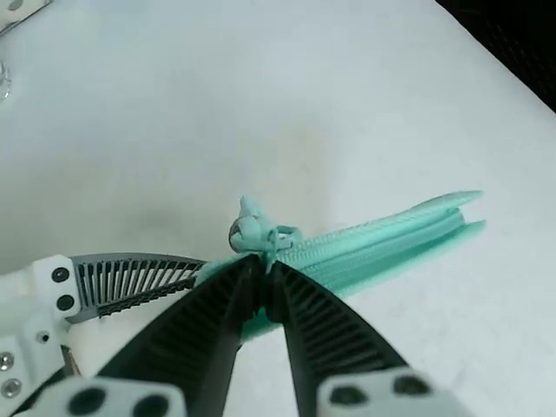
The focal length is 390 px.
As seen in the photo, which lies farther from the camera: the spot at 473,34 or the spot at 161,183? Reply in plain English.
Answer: The spot at 473,34 is deeper.
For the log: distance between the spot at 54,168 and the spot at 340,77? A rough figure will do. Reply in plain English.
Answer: About 27 centimeters, straight-line.
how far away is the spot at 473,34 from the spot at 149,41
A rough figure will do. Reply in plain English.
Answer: About 32 centimeters.
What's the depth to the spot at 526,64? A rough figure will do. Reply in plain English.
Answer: Around 39 centimeters.
